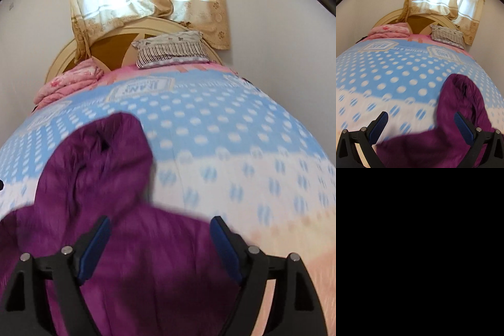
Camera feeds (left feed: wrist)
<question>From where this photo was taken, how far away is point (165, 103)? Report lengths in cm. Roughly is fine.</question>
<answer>48 cm, roughly.</answer>
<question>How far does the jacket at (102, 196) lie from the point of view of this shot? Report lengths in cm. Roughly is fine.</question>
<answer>The camera is 21 cm from the jacket at (102, 196).</answer>
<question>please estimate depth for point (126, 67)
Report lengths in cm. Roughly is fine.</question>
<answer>Estimated at 115 cm.</answer>
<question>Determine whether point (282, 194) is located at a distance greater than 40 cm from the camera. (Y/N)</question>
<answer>N</answer>
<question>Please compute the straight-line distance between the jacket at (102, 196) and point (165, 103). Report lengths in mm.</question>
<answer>375 mm</answer>
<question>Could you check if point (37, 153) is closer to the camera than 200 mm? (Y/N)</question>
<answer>N</answer>
